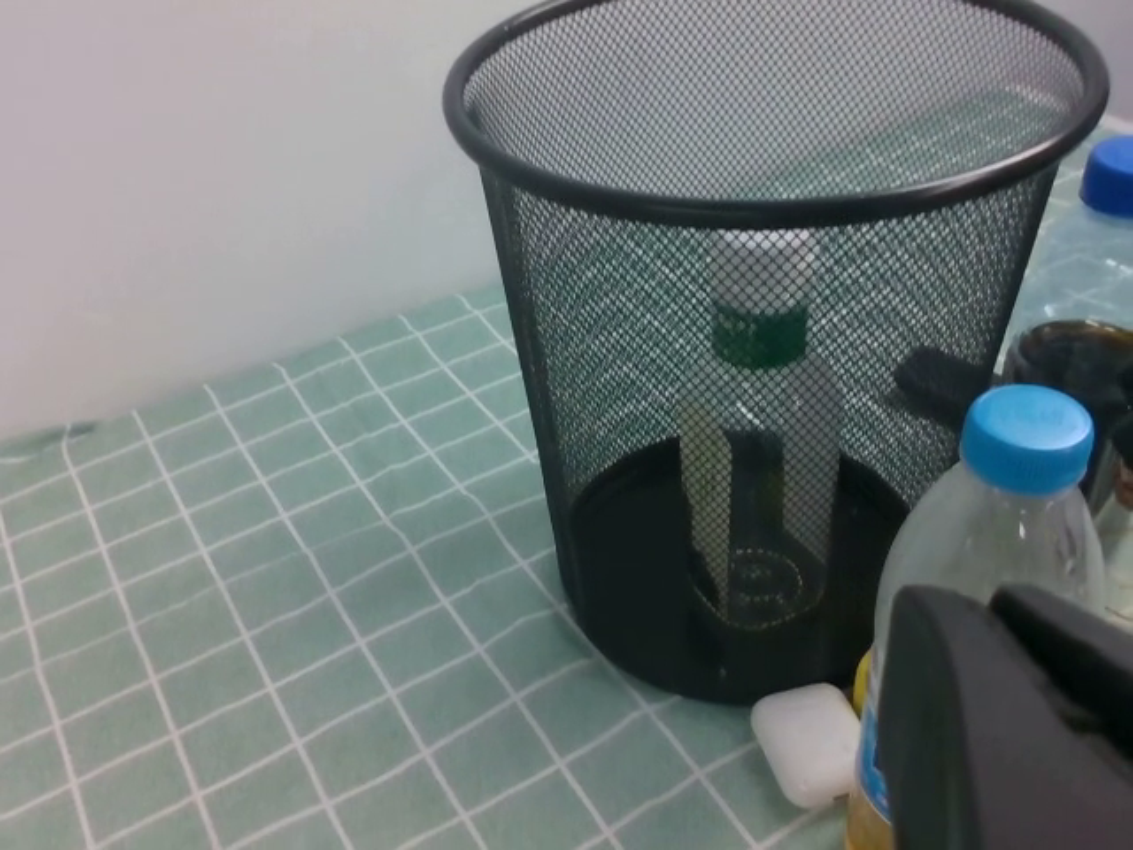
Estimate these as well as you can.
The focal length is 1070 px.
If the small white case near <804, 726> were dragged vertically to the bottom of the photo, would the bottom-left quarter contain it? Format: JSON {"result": "no"}
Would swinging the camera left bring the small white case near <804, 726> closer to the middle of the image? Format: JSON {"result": "no"}
